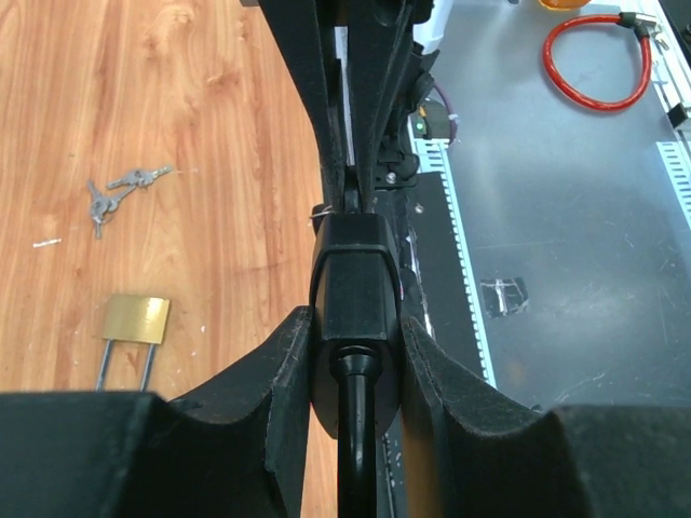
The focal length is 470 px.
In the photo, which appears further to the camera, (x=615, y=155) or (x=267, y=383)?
(x=615, y=155)

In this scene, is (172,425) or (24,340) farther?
(24,340)

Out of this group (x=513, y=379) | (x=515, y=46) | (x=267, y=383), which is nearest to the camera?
(x=267, y=383)

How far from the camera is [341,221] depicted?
138 mm

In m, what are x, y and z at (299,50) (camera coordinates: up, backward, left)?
(0.065, -0.145, 0.014)

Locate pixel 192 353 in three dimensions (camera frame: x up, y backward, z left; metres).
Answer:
(-0.095, -0.471, 0.153)

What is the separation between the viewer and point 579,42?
728mm

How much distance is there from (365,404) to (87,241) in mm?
482

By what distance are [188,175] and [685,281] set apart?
2.095 ft

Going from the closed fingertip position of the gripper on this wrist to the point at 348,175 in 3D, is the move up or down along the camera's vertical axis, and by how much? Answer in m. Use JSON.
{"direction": "up", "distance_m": 0.052}

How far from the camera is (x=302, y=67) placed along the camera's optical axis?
14.9cm

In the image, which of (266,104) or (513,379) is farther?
(266,104)

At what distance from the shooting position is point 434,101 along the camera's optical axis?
63.1 cm

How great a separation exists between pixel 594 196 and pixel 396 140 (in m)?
0.281

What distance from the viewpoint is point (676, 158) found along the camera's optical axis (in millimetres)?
667

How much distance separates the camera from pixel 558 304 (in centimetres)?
54.8

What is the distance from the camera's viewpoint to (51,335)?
1.504 ft

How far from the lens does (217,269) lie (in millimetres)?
507

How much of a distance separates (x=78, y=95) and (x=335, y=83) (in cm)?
53.2

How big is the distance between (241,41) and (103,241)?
12.79 inches

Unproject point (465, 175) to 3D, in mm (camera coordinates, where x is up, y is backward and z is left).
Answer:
(108, -599, -156)

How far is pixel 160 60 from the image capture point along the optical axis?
0.600 metres

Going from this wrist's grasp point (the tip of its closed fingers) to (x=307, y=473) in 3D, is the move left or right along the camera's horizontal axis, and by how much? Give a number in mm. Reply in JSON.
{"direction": "left", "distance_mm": 41}

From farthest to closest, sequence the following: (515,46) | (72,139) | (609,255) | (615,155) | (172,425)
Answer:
(515,46), (615,155), (609,255), (72,139), (172,425)

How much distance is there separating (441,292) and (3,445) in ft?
1.694

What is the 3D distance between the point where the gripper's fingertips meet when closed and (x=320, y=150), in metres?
0.064

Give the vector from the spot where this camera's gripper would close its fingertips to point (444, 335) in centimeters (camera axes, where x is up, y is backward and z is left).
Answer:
(-6.4, -36.3, -10.6)
